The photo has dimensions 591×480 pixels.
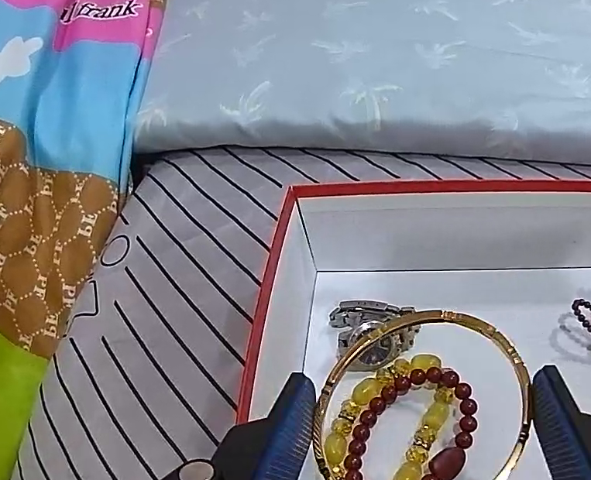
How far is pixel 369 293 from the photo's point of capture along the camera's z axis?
252 mm

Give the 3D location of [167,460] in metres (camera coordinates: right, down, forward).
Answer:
(-0.068, 0.104, 0.211)

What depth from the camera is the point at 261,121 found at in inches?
12.84

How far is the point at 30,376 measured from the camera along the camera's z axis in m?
0.285

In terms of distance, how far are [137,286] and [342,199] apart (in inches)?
5.77

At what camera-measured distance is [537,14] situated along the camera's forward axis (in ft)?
1.236

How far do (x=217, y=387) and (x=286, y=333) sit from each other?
0.053 metres

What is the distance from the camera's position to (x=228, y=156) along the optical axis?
0.353m

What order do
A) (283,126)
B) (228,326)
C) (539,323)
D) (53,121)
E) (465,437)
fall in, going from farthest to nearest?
(53,121) > (283,126) > (228,326) > (539,323) > (465,437)

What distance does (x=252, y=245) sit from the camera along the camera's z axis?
0.290 m

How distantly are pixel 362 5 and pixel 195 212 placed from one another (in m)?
0.264

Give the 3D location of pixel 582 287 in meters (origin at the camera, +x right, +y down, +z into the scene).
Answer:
(0.154, 0.026, 0.223)

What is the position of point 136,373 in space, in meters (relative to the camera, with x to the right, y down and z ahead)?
(-0.091, 0.071, 0.247)

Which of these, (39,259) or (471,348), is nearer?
(471,348)

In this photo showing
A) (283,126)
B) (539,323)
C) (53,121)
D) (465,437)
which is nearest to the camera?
(465,437)

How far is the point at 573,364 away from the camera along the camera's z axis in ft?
0.648

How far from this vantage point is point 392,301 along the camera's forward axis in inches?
9.67

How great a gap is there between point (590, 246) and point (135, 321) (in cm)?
26.2

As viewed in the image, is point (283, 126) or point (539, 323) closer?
point (539, 323)

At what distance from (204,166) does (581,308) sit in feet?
0.891

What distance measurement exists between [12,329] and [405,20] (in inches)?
16.03

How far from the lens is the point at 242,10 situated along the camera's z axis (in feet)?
1.504

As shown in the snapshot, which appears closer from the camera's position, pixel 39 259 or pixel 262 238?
pixel 262 238
